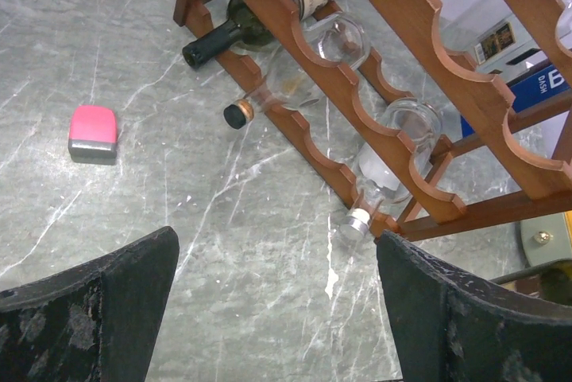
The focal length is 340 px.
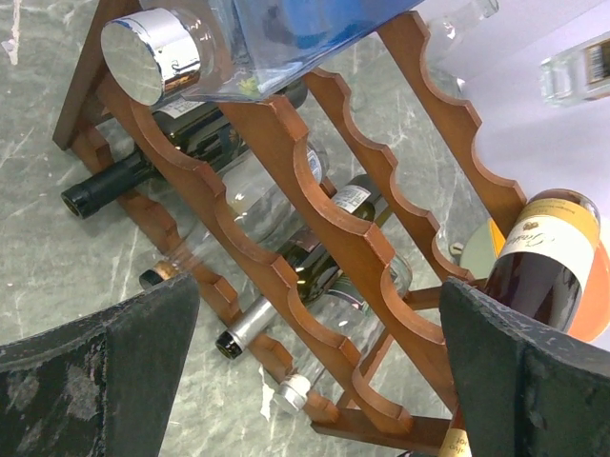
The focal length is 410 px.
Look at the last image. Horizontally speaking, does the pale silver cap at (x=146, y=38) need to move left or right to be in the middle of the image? Right
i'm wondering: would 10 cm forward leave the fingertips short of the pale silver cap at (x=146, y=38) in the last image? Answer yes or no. No
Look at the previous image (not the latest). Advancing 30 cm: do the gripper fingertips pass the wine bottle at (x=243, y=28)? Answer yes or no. No
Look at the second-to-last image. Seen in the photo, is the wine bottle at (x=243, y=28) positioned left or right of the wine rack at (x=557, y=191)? Left
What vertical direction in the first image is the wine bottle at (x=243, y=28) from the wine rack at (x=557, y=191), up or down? Up
